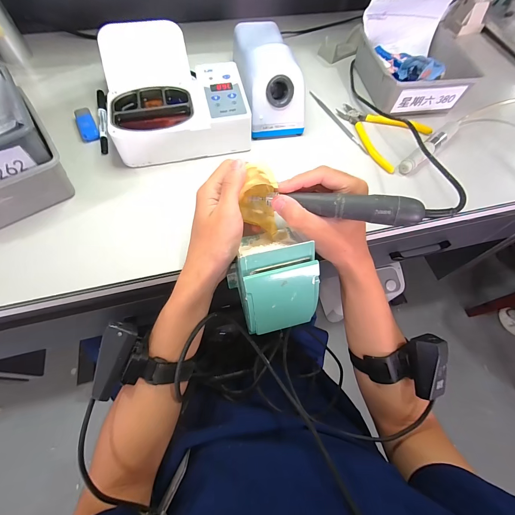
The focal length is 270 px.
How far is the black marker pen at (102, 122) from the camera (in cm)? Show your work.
Opposite edges: (100, 89), (104, 155)
Actual size across the line of sight: about 10.2 cm
Apparent size = sqrt((104 - 100)^2 + (155 - 89)^2) = 66 px
Distance from the camera = focal length * actual size / apparent size = 270 * 10.2 / 66 = 41.7 cm
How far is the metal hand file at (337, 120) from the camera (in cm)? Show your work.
Opposite edges: (309, 91), (367, 154)
Actual size across the line of sight: about 14.3 cm
Apparent size = sqrt((367 - 309)^2 + (154 - 91)^2) = 86 px
Distance from the camera = focal length * actual size / apparent size = 270 * 14.3 / 86 = 44.9 cm
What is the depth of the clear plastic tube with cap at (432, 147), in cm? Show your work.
Opposite edges: (400, 174), (458, 122)
Actual size across the line of sight: about 12.2 cm
Apparent size = sqrt((458 - 400)^2 + (174 - 122)^2) = 78 px
Distance from the camera = focal length * actual size / apparent size = 270 * 12.2 / 78 = 42.2 cm
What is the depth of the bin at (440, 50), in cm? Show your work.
Opposite edges: (356, 72), (481, 72)
Actual size across the line of sight: about 21.9 cm
Apparent size = 481 - 356 = 125 px
Distance from the camera = focal length * actual size / apparent size = 270 * 21.9 / 125 = 47.3 cm
